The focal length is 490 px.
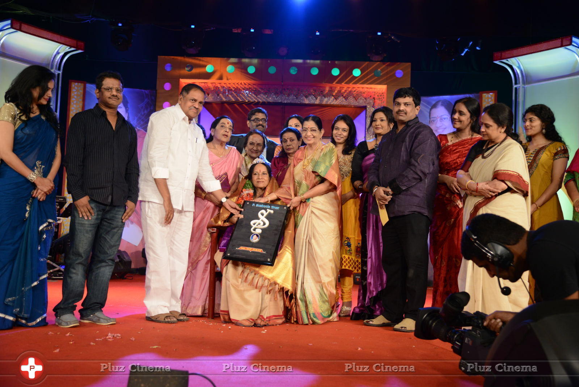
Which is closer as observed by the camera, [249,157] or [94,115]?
[94,115]

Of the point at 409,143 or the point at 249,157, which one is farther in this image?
the point at 249,157

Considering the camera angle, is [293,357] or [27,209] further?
[27,209]

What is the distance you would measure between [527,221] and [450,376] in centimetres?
139

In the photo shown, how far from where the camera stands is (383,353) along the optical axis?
298 centimetres

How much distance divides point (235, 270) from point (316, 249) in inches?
28.7

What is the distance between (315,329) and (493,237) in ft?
7.07

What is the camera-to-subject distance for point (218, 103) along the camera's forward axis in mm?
8695

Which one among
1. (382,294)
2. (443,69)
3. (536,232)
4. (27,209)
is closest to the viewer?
(536,232)

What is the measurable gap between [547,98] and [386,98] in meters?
2.49

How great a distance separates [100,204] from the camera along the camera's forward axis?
3.62 meters

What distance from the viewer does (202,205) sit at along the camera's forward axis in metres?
4.55

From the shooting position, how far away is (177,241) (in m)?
4.04

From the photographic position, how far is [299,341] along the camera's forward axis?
3.30 metres

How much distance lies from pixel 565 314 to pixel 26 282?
331 centimetres

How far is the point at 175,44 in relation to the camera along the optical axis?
8.64m

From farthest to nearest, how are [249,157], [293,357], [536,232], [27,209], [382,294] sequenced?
[249,157]
[382,294]
[27,209]
[293,357]
[536,232]

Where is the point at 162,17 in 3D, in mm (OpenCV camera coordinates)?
(-1780, -2460, 6848)

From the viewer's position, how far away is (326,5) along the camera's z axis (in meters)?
7.00

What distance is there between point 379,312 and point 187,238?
1810 millimetres

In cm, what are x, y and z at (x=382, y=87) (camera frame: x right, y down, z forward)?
(161, -184, 848)

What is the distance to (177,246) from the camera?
404 cm

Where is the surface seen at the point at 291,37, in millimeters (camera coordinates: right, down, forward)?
(29, -2737, 8594)
